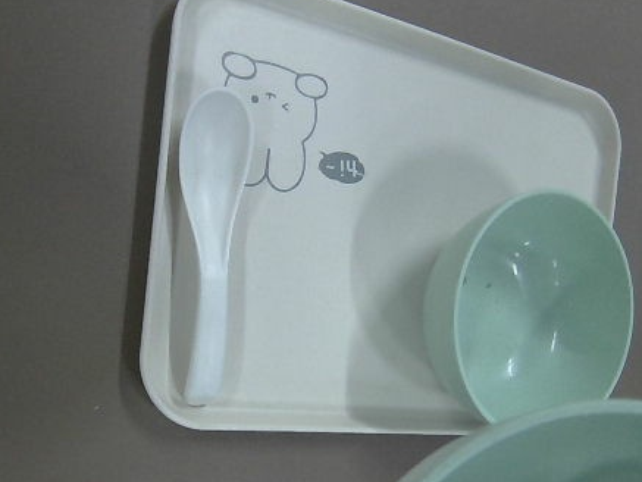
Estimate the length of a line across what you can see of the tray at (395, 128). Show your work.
Actual size ≈ 22.3 cm
Opposite edges: (361, 431), (402, 23)
Apparent size = √((402 - 361)² + (431 - 23)²) = 410 px
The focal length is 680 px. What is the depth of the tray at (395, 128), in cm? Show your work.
Distance = focal length · actual size / apparent size = 680 · 22.3 / 410 = 37.0 cm
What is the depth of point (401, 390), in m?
0.395
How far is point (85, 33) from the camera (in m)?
0.306
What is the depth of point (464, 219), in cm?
40.8
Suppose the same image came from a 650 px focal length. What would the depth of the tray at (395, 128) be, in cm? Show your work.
Distance = focal length · actual size / apparent size = 650 · 22.3 / 410 = 35.4 cm
